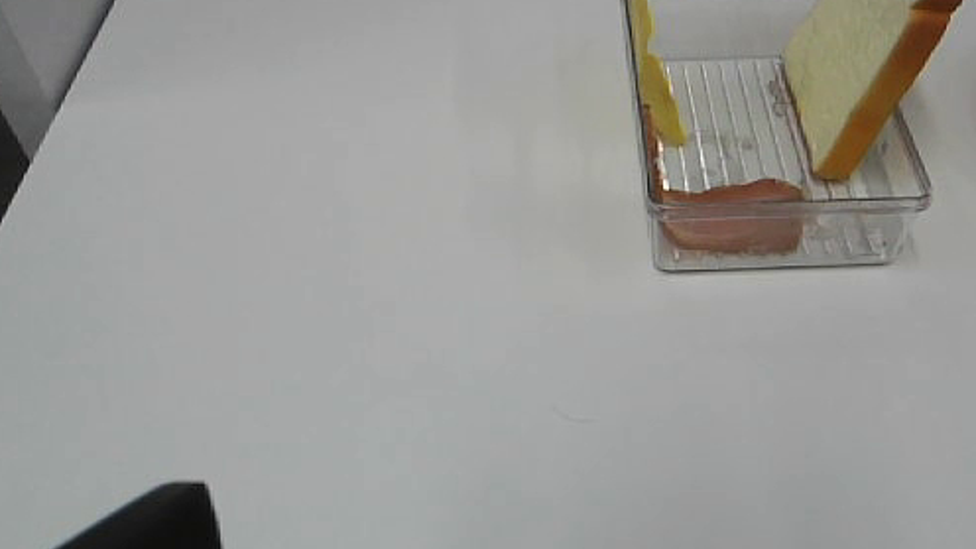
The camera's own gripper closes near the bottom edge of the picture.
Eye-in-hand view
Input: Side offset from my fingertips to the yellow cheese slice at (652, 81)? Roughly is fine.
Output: The sideways correction needed to align the end effector with the yellow cheese slice at (652, 81) is 3 centimeters right.
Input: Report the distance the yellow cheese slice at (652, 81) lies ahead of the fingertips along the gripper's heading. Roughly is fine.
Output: For the fingertips to be even with the yellow cheese slice at (652, 81), the arm must advance 43 centimeters.
